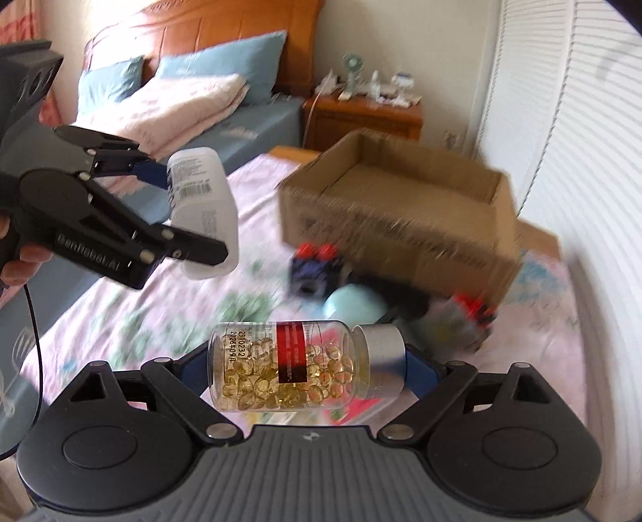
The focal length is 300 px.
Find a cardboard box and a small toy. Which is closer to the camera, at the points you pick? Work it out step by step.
Cardboard box: pixel (375, 191), depth ≈ 41.5 cm
Small toy: pixel (315, 270), depth ≈ 28.3 cm
Comparison: 28.3 < 41.5
Answer: small toy
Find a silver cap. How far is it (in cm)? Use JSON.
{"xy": [380, 345], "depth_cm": 12.0}
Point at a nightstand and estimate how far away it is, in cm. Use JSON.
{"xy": [335, 118], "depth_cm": 108.0}
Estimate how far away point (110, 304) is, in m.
0.283
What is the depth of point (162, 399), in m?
0.066
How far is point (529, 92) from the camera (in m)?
0.630
